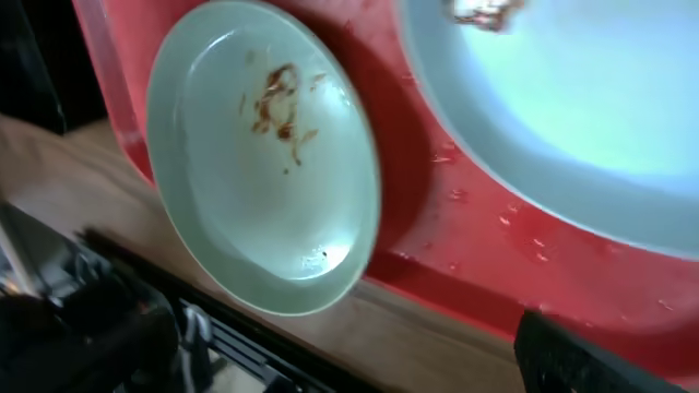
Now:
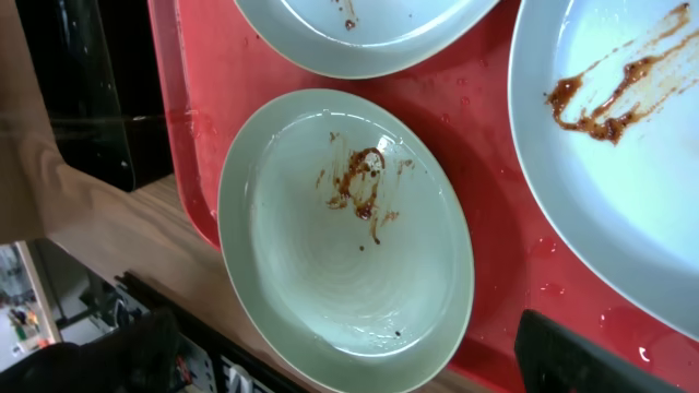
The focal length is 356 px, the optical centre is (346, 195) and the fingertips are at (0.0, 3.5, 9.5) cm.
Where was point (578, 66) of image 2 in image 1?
out of view
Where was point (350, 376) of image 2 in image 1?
[286, 298]
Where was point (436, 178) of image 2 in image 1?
[345, 90]
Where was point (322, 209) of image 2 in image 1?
[247, 135]
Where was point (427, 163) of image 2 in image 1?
[336, 75]
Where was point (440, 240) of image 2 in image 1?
[353, 155]
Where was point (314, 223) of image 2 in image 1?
[241, 150]
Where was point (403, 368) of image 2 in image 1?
[330, 285]
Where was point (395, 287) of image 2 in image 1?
[318, 208]
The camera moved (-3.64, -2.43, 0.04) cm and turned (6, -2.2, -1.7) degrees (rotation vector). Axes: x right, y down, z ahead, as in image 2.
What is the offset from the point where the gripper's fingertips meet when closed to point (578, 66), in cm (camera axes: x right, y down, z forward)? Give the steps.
Same point in image 1: out of view, so can't triangulate
Estimated depth ≈ 12.9 cm
Right of the camera ≈ 8.5 cm
Down from the camera ≈ -4.8 cm
From the fingertips = (right, down, depth) - fingertips = (8.5, -4.8, 12.9) - (0.0, 3.5, 9.5) = (8.5, -8.3, 3.4) cm
Between the fingers? no
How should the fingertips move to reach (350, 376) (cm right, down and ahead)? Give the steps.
Same point in image 1: (286, 298)
Lens distortion: small
Without the rotation = (286, 298) rotated by (-6, 2.2, 1.7) degrees = (294, 337)
Shift in x = 294 - 350 = -56 px
Pixels from centre = 294 - 346 = -52 px
Depth = (focal length × move right - pixels from centre × move ahead) / shift = (356 × (-3.64) - (-52) × 0.04) / (-56) = (-1295.84 - (-2.08)) / (-56) = -1293.76 / (-56) = 23.1 cm
Right of the camera = (x - centre x) × depth / focal length = (350 - 346) × 23.1 / 356 = 0.3 cm
Down from the camera = (y - centre y) × depth / focal length = (376 - 195) × 23.1 / 356 = 11.7 cm
From the fingertips = (right, down, depth) - fingertips = (0.3, 11.7, 23.1) - (0.0, 3.5, 9.5) = (0.3, 8.2, 13.6) cm
Between the fingers? no
